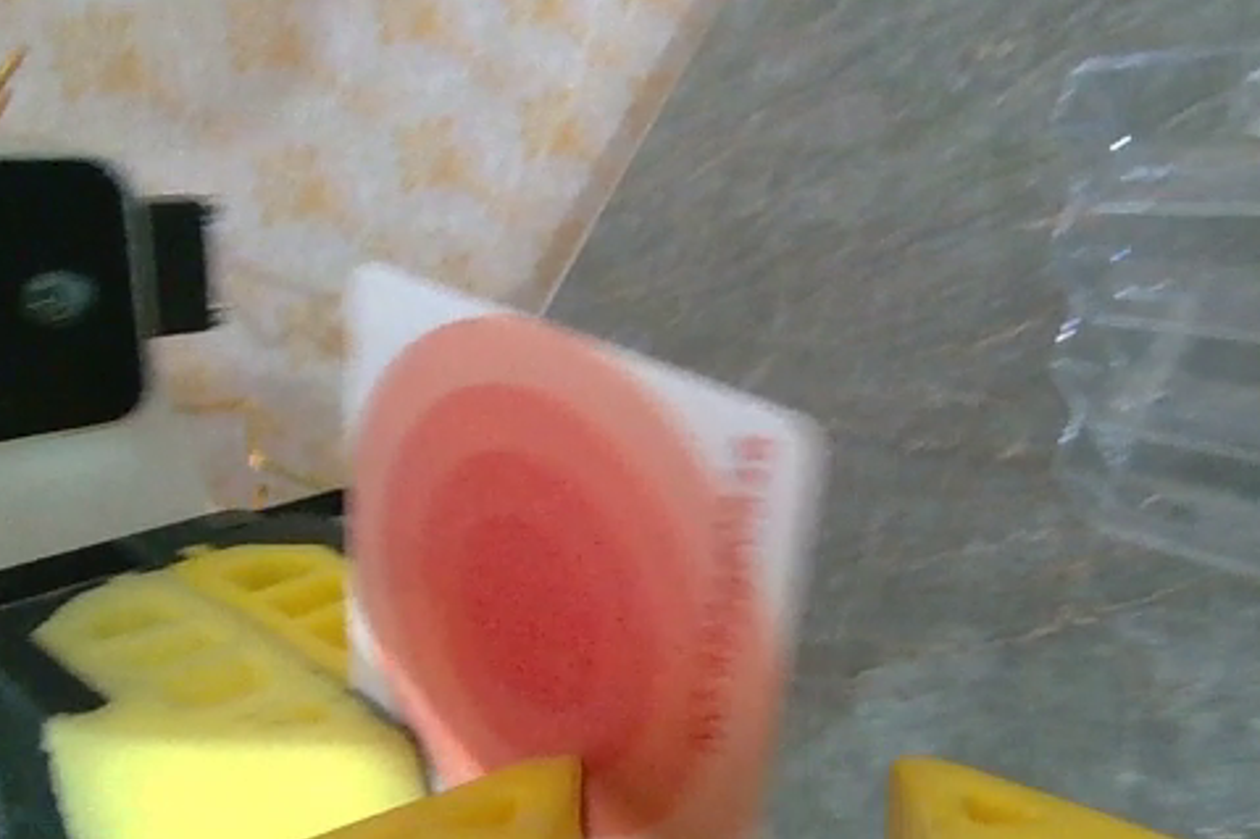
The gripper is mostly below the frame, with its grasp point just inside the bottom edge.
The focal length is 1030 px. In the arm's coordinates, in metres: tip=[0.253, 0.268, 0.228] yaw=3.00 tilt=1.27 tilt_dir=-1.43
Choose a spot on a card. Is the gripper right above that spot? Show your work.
Card: at (569, 590)
Spot straight below the gripper: (746, 806)
Error right in the image ≈ -0.001 m
Error up in the image ≈ 0.012 m
Image right, in the arm's axes = (cos(yaw), sin(yaw)) = (cos(3.00), sin(3.00)) = (-0.990, 0.141)
Image up, in the arm's axes = (-sin(yaw), cos(yaw)) = (-0.141, -0.990)
Move = error right * image right + error up * image up = -0.001 * (-0.990, 0.141) + 0.012 * (-0.141, -0.990) = (-0.001, -0.012) m
New position = tip + move = (0.253, 0.268) + (-0.001, -0.012) = (0.252, 0.256) m
Length of the move = sqrt((-0.001)^2 + (-0.012)^2) = 0.012 m
Lined up (within 0.02 m)? 0.012 < 0.02, so yes
